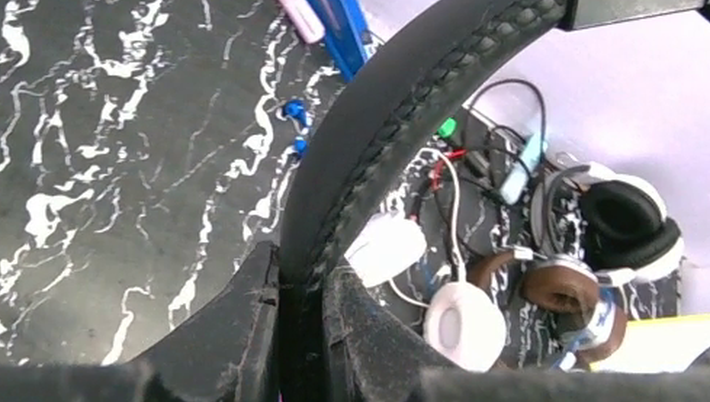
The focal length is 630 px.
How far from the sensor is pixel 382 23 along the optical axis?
0.719 meters

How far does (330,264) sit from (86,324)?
395mm

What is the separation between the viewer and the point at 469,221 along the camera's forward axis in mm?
732

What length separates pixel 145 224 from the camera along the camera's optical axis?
1.619 feet

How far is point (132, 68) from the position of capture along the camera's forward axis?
0.517 meters

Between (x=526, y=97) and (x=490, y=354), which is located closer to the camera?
(x=490, y=354)

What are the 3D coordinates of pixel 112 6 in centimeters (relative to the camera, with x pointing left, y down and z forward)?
(20.8, -16.7, 51.8)

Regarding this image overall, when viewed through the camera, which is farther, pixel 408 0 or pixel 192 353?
pixel 408 0

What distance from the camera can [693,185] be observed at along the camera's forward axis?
2.821ft

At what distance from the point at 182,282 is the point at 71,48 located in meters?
0.209

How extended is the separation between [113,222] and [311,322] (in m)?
0.408

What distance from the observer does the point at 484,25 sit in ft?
0.341

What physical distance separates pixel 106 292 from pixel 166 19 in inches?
9.76

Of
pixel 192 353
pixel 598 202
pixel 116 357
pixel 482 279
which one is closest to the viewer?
pixel 192 353

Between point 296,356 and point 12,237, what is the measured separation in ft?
1.294

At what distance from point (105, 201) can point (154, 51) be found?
0.472 ft

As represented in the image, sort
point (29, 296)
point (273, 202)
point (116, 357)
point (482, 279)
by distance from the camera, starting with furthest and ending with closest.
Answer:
point (482, 279) > point (273, 202) > point (116, 357) > point (29, 296)

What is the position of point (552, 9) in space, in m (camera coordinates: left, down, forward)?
(-0.032, -0.031, 0.104)

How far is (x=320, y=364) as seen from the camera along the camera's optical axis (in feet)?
0.369

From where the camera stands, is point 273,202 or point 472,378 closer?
point 472,378

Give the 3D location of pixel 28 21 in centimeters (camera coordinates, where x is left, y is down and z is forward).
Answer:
(25.7, -14.2, 47.1)

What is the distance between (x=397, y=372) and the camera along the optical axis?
7.6 centimetres

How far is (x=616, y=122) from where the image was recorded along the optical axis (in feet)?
2.580
